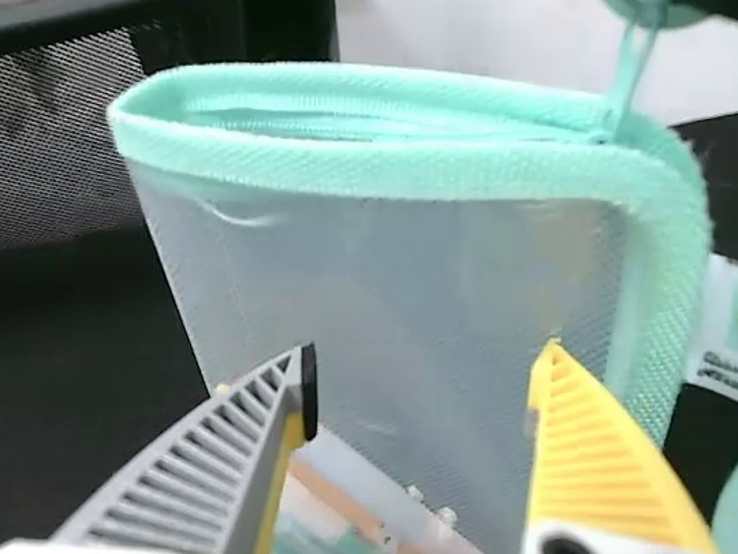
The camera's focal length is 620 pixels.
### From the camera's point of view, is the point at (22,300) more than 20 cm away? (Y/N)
Y

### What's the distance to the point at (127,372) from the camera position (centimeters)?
36.7 cm

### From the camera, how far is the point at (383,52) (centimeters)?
201.1 cm

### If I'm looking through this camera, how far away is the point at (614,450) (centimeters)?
9.4 cm

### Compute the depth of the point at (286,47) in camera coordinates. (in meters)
1.977 m

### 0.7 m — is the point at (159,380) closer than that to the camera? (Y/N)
Y

